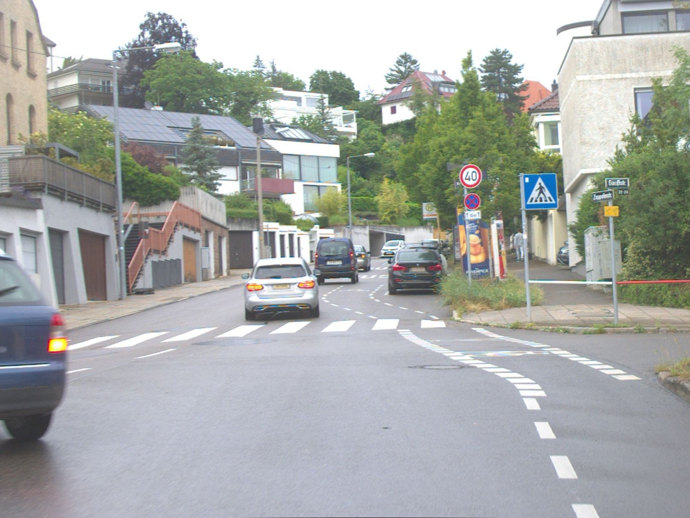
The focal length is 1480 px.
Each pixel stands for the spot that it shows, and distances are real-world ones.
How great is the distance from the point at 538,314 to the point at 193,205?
1331 inches

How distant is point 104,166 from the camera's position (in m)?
49.7

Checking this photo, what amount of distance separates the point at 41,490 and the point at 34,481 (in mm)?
475

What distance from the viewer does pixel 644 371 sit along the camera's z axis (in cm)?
1719

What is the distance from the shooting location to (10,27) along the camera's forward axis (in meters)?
56.4

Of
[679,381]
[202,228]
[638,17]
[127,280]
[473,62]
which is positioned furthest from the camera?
[202,228]

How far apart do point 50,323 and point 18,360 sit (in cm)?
32

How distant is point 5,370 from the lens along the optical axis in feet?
31.6

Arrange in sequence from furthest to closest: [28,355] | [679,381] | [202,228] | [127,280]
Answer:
[202,228] → [127,280] → [679,381] → [28,355]

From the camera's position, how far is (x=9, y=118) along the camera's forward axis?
181 ft

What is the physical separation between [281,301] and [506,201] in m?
8.21

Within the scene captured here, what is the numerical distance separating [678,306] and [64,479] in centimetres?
2538

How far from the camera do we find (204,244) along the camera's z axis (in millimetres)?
68348

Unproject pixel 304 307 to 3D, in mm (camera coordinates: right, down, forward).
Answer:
(-940, 1133, 34377)

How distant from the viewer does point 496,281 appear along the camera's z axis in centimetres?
4031

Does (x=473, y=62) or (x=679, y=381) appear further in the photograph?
(x=473, y=62)

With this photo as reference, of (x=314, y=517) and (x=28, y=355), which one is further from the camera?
(x=28, y=355)

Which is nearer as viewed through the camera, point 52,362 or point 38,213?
point 52,362

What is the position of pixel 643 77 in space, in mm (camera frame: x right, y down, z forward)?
(9253, -5572, 45745)

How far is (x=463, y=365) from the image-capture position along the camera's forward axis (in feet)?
60.8

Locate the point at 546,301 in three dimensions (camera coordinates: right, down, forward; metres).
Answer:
(4.83, 1.00, 35.37)

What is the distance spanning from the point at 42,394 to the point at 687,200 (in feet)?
85.0

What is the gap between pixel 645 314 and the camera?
31465mm
